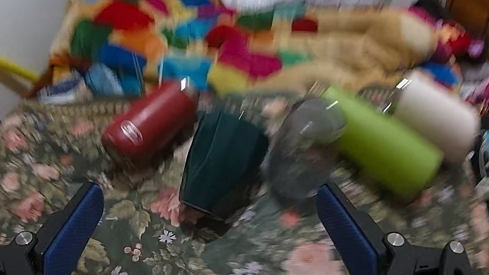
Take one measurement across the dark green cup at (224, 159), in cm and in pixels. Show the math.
Physical span: about 9.0 cm
Opposite edges: (203, 213), (242, 117)
Span in the image = sqrt((242 - 203)^2 + (213 - 117)^2) = 104 px
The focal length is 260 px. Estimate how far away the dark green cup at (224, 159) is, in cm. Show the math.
Distance from the camera = focal length * physical span / span in the image = 260 * 9.0 / 104 = 22.5 cm
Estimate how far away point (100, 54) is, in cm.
59.0
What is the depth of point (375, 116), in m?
0.240
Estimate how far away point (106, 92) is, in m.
0.536
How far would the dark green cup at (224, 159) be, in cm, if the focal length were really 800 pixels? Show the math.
Distance from the camera = focal length * physical span / span in the image = 800 * 9.0 / 104 = 69.2 cm
